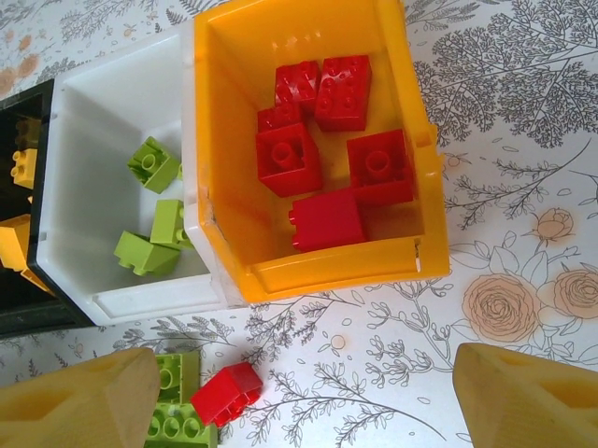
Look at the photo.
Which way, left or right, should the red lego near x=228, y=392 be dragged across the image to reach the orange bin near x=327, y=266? Right.
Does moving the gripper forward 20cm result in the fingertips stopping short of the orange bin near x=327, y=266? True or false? False.
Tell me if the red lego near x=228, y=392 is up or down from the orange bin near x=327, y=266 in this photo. Down.
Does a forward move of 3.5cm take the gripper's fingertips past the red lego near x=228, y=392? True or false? False.
